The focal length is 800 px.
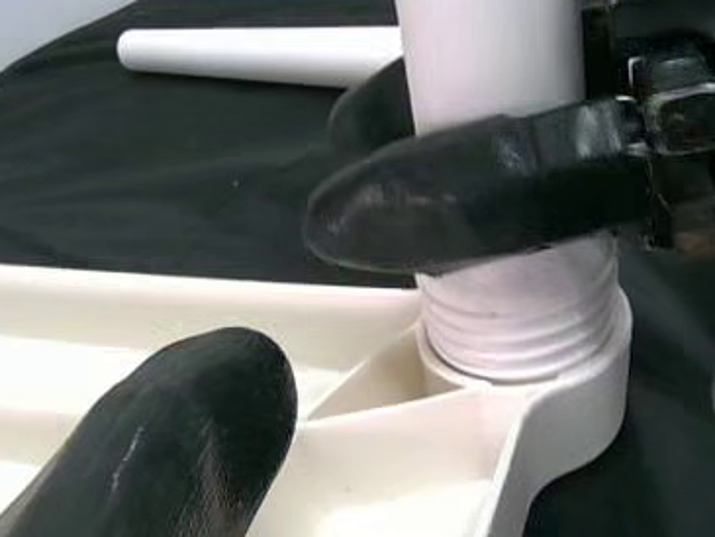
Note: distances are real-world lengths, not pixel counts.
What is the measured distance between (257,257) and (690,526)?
18.1cm

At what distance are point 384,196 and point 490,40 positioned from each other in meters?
0.04

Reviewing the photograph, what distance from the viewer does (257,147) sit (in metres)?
0.38

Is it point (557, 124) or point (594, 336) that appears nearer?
point (557, 124)

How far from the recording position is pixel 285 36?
0.39m

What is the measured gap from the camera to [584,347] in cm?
17.7

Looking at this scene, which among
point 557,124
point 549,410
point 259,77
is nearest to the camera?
point 557,124

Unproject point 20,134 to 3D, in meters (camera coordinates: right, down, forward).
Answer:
(-0.172, -0.068, 0.434)

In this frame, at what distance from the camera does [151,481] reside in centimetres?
6.7

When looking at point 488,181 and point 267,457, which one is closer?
point 267,457

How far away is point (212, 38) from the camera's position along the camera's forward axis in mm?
416

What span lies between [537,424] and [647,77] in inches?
3.13

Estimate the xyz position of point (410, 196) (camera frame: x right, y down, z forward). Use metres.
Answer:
(0.010, -0.013, 0.150)

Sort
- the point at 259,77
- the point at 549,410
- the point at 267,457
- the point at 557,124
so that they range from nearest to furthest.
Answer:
the point at 267,457 < the point at 557,124 < the point at 549,410 < the point at 259,77

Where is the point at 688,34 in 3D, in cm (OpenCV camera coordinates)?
(5.8, -4.1, 13.8)

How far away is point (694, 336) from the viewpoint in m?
0.23

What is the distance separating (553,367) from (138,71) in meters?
0.36

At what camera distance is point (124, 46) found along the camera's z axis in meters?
0.45

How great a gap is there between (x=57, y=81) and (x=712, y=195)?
1.399 ft

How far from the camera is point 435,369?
0.621ft

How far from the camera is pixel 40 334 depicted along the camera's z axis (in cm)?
25.9

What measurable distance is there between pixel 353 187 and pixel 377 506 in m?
0.07

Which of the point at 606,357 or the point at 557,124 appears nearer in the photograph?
the point at 557,124
